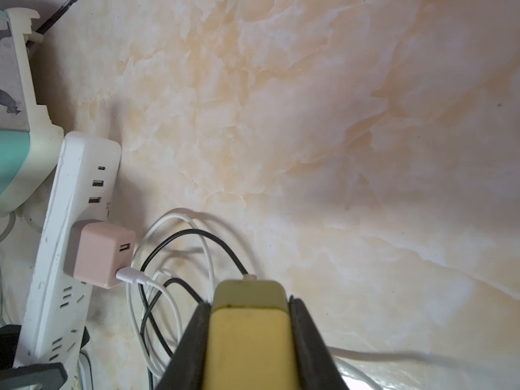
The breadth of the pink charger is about 41 mm.
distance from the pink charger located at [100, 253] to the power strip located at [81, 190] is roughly 53 mm
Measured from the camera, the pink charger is 201 mm away.
